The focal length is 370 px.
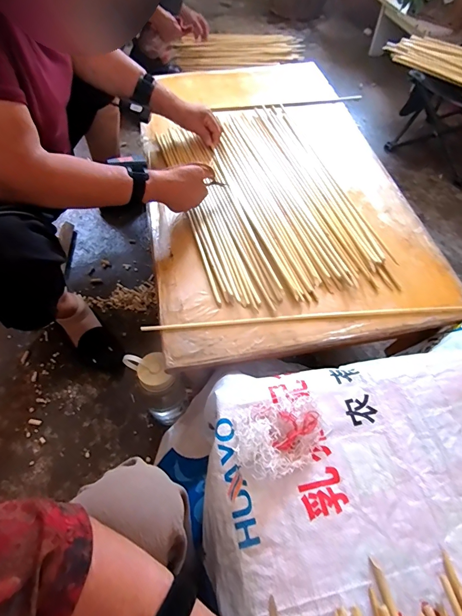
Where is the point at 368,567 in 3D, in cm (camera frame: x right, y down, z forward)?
(14.5, 27.5, 39.1)

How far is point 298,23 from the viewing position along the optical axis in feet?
5.517

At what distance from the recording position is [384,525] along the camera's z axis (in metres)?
0.415

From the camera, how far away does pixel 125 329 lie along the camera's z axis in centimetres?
89.1

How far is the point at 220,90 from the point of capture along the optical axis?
100.1 centimetres

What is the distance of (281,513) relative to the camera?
1.374 feet

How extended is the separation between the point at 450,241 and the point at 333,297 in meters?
0.581

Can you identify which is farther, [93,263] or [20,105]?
[93,263]

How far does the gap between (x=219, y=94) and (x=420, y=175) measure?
662mm

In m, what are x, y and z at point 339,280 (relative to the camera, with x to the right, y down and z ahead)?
(0.193, -0.050, 0.658)

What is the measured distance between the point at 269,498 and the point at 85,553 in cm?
22.7

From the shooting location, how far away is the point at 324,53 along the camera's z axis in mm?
1552

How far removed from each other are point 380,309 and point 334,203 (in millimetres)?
273

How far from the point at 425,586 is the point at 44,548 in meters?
0.375

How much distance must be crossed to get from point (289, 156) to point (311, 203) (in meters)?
0.162

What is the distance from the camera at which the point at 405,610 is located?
0.372 m

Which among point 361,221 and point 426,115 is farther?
point 426,115

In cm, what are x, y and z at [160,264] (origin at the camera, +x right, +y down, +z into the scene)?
(-13.1, -8.1, 68.9)

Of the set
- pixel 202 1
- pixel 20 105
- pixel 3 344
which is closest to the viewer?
pixel 20 105

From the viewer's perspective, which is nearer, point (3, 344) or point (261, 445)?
point (261, 445)

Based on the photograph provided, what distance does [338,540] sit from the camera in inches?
16.02

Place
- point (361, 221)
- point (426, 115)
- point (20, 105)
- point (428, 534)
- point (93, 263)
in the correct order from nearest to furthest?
1. point (428, 534)
2. point (20, 105)
3. point (361, 221)
4. point (93, 263)
5. point (426, 115)

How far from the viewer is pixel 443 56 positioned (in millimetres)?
1053
